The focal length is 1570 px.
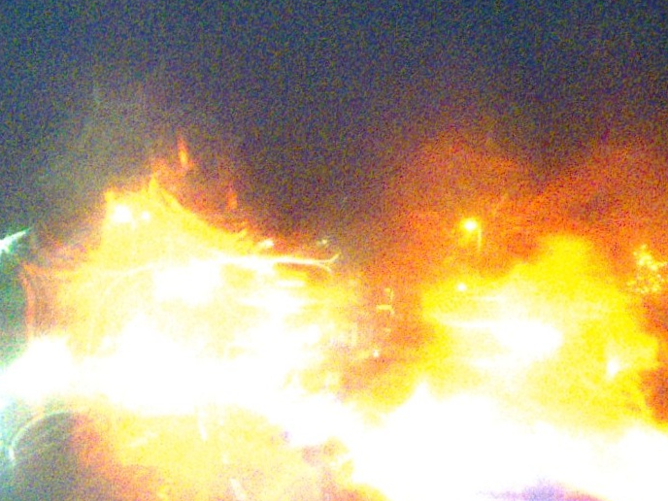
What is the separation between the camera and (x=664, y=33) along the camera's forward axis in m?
28.0

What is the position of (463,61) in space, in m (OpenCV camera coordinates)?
(2.25, -3.15, 28.22)

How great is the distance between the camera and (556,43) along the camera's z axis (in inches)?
1110

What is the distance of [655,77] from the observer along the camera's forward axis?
1100 inches

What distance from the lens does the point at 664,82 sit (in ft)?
91.7

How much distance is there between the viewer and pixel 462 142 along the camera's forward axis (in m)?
28.4

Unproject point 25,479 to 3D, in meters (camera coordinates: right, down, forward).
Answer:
(-3.66, 2.58, 18.32)

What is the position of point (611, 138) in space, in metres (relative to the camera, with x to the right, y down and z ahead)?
(4.79, -1.84, 28.14)

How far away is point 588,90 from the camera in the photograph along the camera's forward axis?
28.1 metres

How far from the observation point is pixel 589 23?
2800 centimetres

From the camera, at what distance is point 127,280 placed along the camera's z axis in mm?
63765

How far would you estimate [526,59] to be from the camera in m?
28.2
